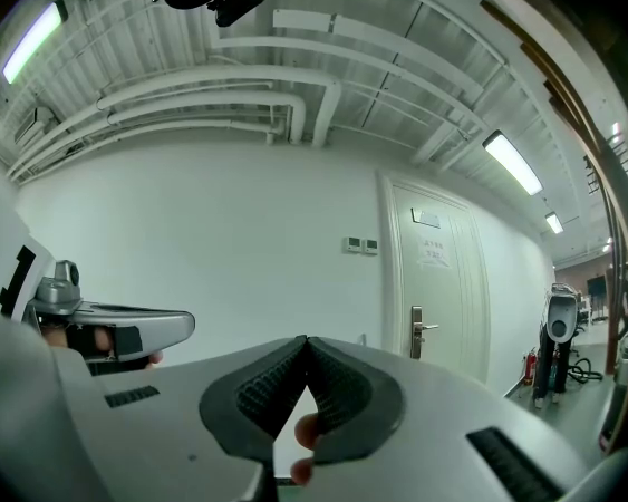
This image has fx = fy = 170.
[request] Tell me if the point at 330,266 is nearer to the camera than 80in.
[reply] Yep
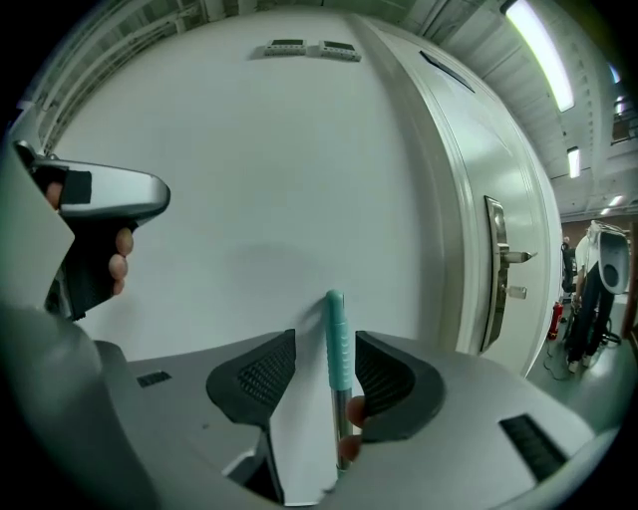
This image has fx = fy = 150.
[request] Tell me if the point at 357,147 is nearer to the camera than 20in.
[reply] Yep
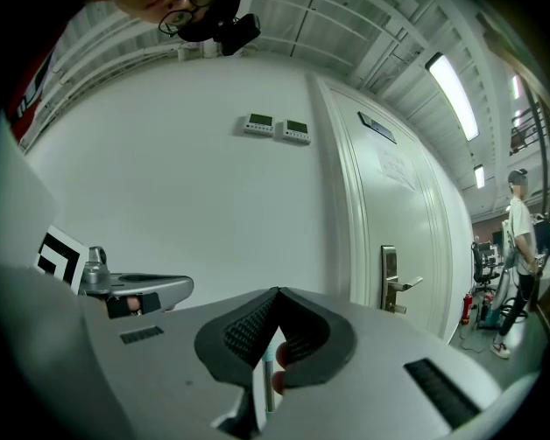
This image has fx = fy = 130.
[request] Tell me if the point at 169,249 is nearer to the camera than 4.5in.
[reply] Nope
